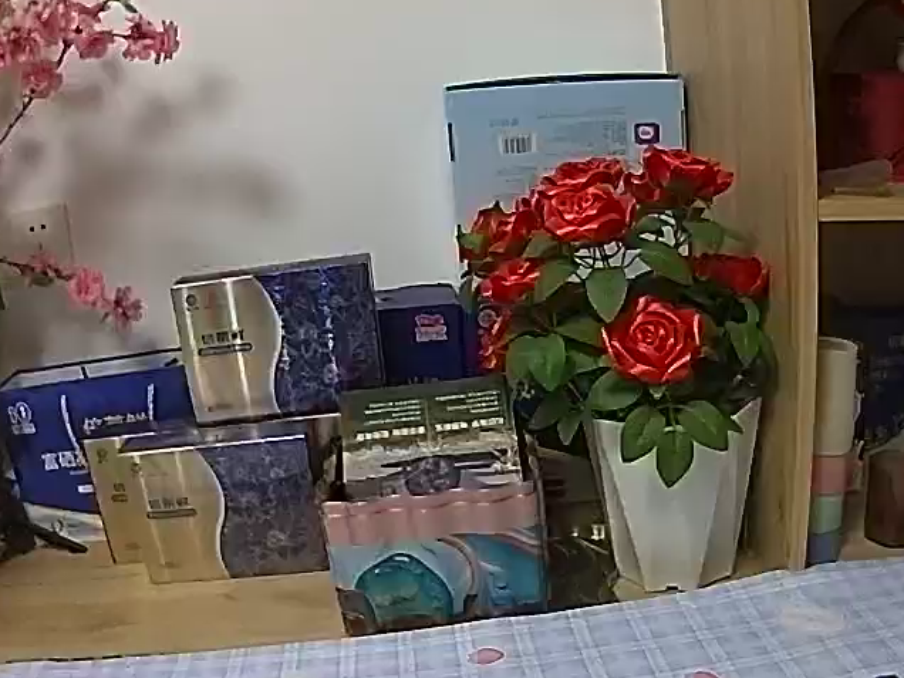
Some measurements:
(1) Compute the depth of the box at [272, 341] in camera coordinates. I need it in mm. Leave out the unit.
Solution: 901
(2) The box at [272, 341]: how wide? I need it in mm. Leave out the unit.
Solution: 214
